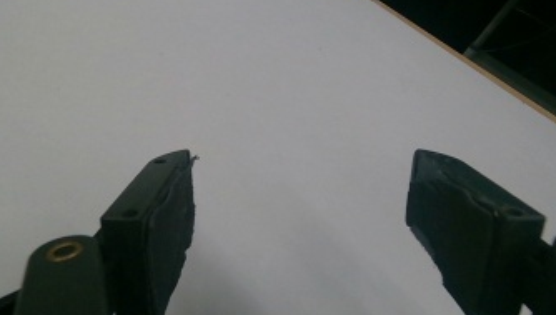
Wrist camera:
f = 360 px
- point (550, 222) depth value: 23 centimetres
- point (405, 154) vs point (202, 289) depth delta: 10 centimetres
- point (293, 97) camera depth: 23 centimetres
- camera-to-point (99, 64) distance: 18 centimetres
